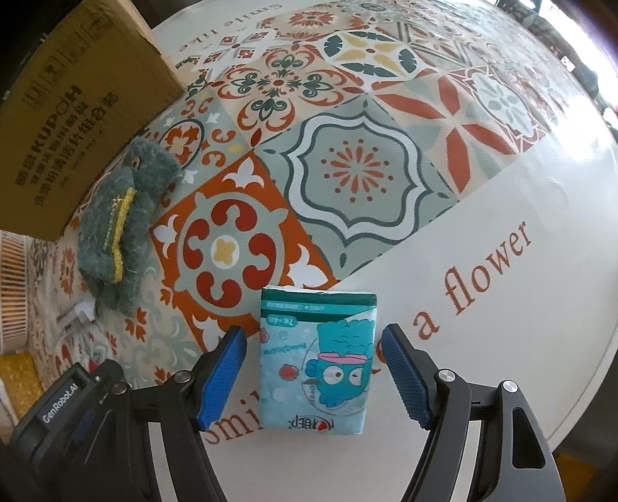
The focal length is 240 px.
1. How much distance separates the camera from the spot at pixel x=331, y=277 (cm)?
About 12.8 cm.
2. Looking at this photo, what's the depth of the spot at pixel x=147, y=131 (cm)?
About 15.3 cm.
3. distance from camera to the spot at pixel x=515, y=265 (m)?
About 0.119 m.
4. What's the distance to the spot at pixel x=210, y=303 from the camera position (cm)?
About 13.3 cm.
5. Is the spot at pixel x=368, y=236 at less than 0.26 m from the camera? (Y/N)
Y.
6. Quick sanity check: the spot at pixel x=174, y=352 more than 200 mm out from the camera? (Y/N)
N.
